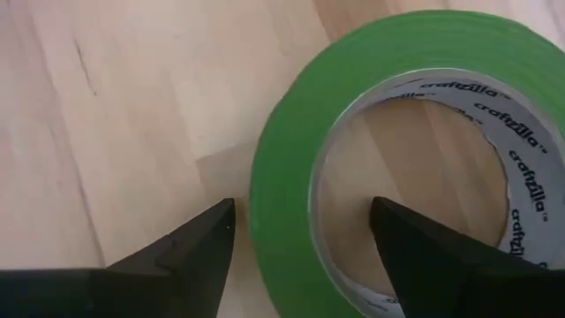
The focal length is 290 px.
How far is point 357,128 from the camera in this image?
0.112 metres

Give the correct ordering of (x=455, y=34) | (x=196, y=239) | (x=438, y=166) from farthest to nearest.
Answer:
1. (x=438, y=166)
2. (x=455, y=34)
3. (x=196, y=239)

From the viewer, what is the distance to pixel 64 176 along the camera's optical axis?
4.51 inches

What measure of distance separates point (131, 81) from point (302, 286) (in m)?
0.101

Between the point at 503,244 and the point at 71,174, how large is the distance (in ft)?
0.560

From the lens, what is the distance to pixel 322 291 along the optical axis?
0.086 metres

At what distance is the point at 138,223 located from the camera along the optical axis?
113 mm

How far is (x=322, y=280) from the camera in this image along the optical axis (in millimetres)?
86

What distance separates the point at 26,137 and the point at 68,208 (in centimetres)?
3.4

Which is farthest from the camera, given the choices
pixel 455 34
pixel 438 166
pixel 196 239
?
pixel 438 166

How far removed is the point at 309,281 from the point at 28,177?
4.65 inches

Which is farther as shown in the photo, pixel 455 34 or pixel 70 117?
pixel 70 117

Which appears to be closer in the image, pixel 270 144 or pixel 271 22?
pixel 270 144

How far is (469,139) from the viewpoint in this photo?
11.1 centimetres

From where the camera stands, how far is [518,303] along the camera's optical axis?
0.049 m

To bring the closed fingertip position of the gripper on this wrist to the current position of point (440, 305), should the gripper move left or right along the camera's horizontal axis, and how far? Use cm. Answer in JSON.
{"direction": "right", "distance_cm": 2.8}

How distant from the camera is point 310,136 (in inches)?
3.53

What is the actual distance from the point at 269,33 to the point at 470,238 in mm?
98

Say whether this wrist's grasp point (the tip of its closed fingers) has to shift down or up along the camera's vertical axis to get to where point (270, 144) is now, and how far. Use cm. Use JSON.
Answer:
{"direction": "up", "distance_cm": 2.4}

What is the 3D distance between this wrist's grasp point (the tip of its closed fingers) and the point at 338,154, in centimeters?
2.5

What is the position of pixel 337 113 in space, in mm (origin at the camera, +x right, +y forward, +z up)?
(18, 90, 15)

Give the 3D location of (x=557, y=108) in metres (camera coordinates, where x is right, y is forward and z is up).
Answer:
(0.086, 0.088, 0.016)

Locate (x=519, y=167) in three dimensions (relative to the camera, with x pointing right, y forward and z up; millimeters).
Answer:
(86, 102, -2)

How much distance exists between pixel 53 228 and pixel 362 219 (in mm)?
123

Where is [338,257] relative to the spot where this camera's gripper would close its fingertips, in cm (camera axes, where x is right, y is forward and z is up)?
(1.2, 0.1, -1.9)

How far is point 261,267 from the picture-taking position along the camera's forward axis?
8.7 cm

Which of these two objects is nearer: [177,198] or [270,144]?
[270,144]
